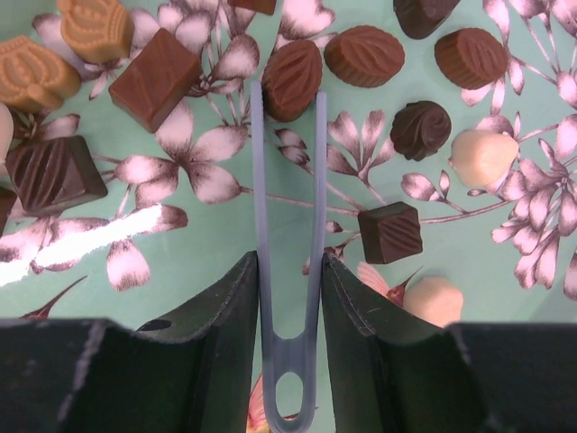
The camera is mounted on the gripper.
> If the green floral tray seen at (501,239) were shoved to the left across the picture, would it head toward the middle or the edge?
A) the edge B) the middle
B
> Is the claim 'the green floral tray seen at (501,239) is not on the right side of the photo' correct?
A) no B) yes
A
